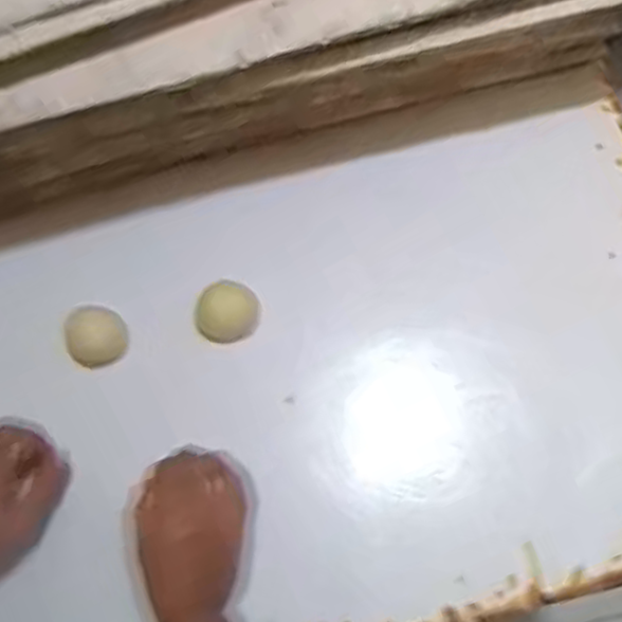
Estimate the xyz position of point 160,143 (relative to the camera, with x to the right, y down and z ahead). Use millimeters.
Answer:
(-121, -134, 631)

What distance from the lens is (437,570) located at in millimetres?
584

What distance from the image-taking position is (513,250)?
0.648 m

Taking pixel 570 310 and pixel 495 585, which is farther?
pixel 570 310

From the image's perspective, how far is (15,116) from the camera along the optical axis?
0.530 meters

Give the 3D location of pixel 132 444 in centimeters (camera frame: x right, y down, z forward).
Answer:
(-14.4, 10.8, 63.0)

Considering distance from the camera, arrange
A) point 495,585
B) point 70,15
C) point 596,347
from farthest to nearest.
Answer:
point 596,347 > point 495,585 > point 70,15

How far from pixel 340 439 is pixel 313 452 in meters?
0.023

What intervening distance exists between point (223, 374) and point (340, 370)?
95mm

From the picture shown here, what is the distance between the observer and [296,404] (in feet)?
2.077

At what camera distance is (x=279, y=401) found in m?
0.632

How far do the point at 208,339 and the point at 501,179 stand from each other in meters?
0.273

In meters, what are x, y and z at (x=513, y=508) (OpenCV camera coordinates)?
(0.154, 0.150, 0.598)

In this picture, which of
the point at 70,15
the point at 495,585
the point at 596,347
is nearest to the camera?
the point at 70,15

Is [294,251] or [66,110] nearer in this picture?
[66,110]

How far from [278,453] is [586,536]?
24.1 cm

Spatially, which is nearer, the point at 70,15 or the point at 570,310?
the point at 70,15

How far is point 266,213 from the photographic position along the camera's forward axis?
65.2 cm

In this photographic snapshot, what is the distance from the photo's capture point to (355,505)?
60.9 cm

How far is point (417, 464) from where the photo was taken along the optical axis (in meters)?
0.619

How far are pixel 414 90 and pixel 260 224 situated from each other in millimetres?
173

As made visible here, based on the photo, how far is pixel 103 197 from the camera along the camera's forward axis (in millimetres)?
674

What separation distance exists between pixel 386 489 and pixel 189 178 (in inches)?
12.32
